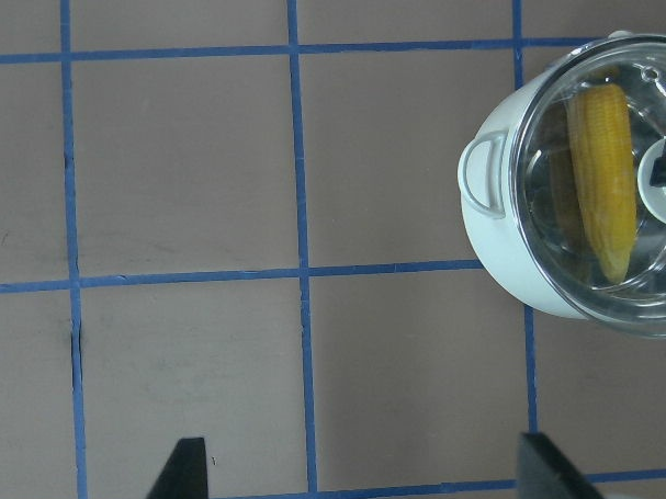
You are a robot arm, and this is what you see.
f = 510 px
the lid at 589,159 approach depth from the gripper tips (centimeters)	31.9
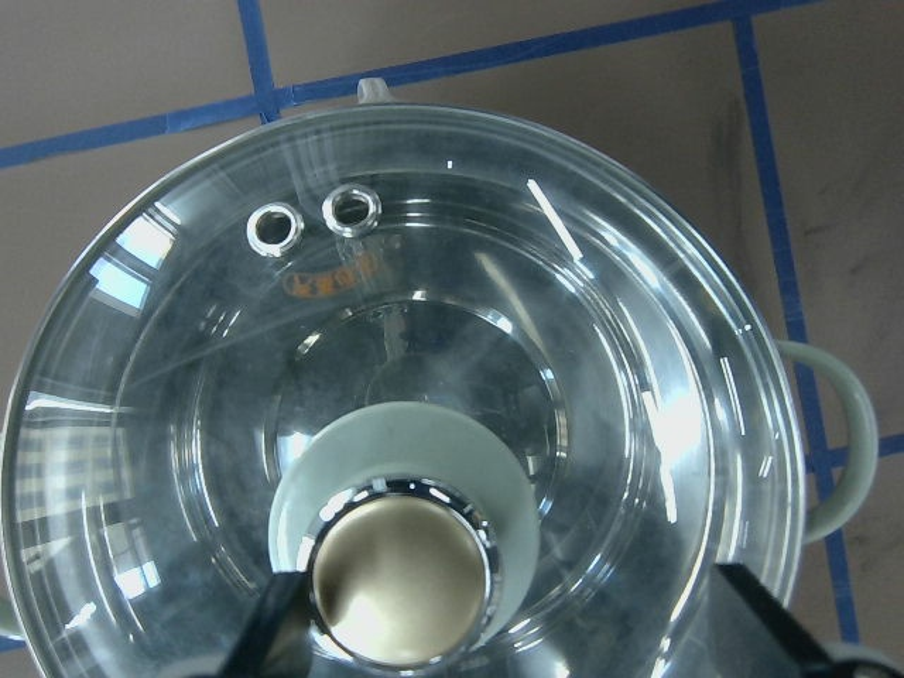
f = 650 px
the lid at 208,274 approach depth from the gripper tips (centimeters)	4.7
